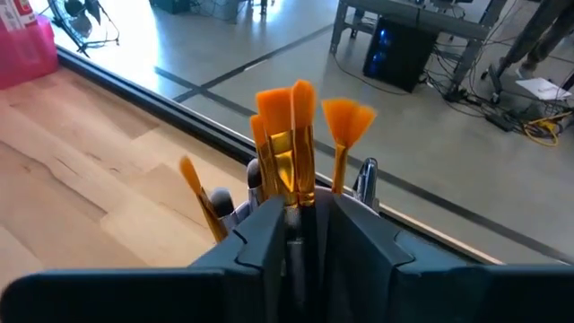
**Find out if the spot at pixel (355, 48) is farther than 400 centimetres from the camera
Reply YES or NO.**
NO

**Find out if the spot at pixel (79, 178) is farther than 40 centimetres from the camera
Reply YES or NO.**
NO

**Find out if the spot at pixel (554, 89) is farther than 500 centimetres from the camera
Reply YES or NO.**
NO

